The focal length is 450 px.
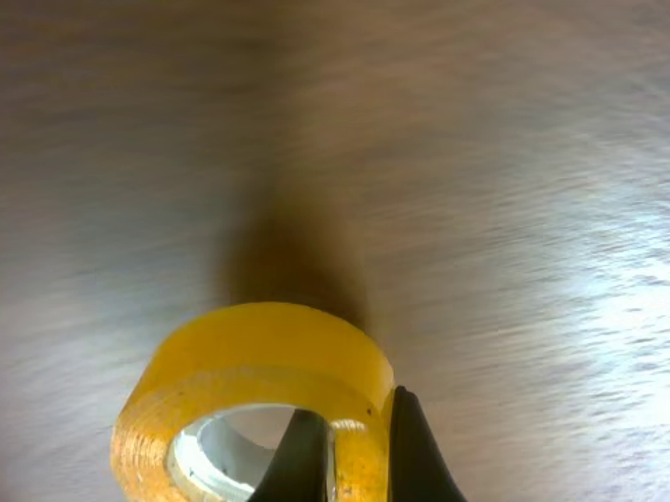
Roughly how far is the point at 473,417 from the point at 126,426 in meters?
0.084

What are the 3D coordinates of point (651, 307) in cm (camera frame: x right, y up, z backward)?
(7.0, -1.3, -9.6)

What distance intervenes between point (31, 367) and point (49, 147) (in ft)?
0.228

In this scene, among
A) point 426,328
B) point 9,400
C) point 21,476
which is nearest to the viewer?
point 426,328

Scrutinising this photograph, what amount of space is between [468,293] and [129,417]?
7.3cm

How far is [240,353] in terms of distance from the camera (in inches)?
3.19

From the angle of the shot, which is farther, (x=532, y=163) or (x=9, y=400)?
(x=9, y=400)

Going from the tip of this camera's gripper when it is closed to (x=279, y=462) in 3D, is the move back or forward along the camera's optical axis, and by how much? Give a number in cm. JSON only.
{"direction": "back", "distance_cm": 3.0}

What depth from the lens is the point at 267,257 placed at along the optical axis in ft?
0.334

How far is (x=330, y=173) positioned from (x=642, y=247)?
66 mm

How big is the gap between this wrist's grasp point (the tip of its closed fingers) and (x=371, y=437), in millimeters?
14

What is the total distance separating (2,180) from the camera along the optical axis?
0.100 metres

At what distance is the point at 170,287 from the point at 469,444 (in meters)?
0.091

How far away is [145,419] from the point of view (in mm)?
86

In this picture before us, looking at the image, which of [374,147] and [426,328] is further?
[426,328]

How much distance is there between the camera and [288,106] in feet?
0.276

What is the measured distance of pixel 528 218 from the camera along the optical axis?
0.090 meters

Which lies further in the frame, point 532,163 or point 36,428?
point 36,428

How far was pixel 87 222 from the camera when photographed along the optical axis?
0.339ft

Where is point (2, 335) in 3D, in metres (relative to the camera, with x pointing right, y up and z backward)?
(-0.088, -0.022, -0.125)

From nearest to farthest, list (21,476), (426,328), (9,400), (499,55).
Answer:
(499,55), (426,328), (9,400), (21,476)

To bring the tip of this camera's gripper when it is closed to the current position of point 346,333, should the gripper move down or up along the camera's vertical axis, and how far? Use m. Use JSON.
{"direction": "up", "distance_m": 0.018}

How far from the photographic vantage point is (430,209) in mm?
91

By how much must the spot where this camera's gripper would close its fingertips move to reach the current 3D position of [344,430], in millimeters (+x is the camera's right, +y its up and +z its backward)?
(-4, 2, 14)

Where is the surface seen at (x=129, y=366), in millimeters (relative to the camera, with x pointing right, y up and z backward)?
(-55, -31, -125)

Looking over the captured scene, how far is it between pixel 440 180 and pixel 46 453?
0.152 meters

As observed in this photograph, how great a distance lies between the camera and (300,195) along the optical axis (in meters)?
0.093
